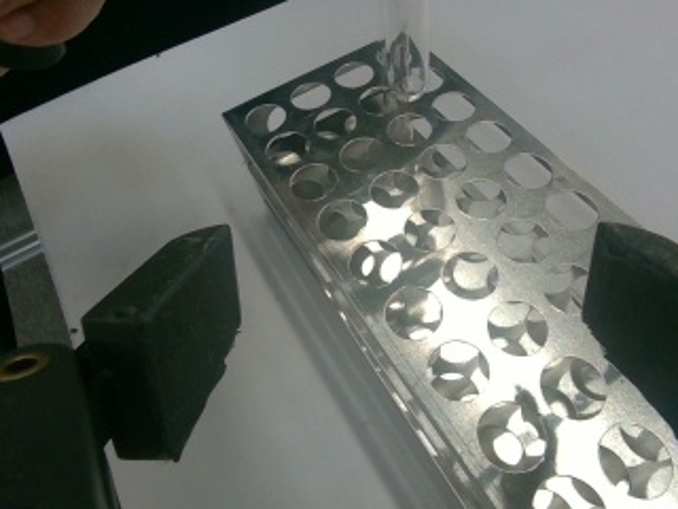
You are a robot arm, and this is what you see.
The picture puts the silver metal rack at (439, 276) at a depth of 0.15 meters.
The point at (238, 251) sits 0.26 meters from the camera.
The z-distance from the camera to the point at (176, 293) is 0.07 meters.
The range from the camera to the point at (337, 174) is 0.18 meters.
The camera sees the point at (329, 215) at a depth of 0.17 meters.
